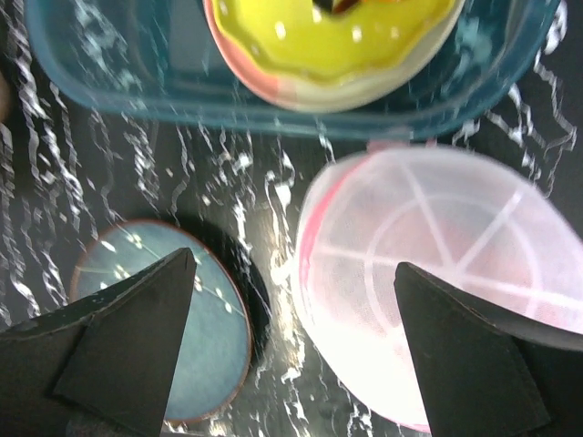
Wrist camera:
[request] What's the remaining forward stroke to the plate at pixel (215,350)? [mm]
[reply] 51 mm
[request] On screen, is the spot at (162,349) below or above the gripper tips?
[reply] Below
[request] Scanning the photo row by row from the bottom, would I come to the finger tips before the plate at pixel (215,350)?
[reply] No
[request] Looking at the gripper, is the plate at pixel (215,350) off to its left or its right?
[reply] Left
